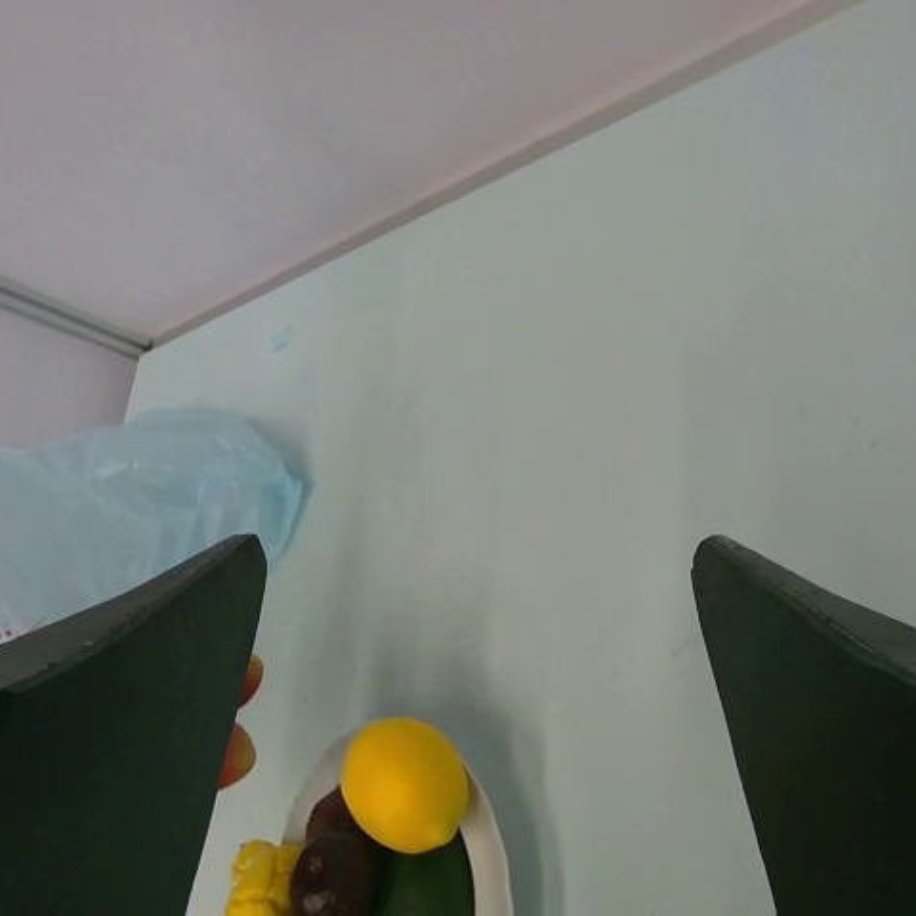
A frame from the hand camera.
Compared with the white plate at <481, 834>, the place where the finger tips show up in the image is higher.
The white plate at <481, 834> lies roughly 33.8 cm from the fingertips.
